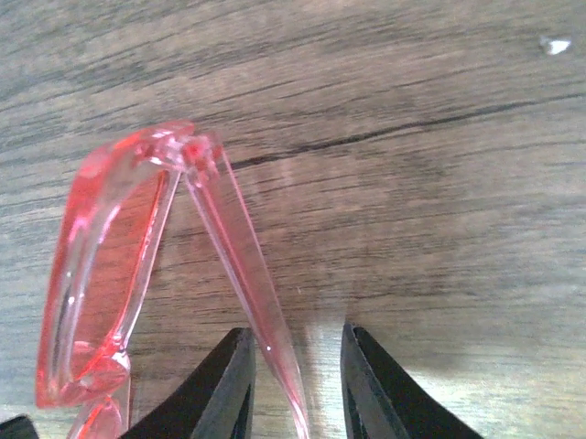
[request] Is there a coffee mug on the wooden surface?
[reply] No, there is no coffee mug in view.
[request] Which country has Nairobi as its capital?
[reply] Kenya
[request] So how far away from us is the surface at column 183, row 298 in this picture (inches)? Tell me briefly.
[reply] Around 4.2 inches.
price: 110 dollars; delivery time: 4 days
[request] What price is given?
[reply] 110 dollars
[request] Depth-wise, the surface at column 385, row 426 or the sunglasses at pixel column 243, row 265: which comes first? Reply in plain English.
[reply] The surface at column 385, row 426, by the look of it.
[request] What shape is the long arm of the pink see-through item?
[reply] It is a long, thin, straight strip that narrows toward one end.
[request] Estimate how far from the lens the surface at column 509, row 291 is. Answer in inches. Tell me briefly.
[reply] About 3.2 inches from the camera.
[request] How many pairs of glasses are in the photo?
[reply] One pair
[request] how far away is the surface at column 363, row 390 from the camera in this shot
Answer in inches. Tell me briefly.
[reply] Depth: 3.1 inches.
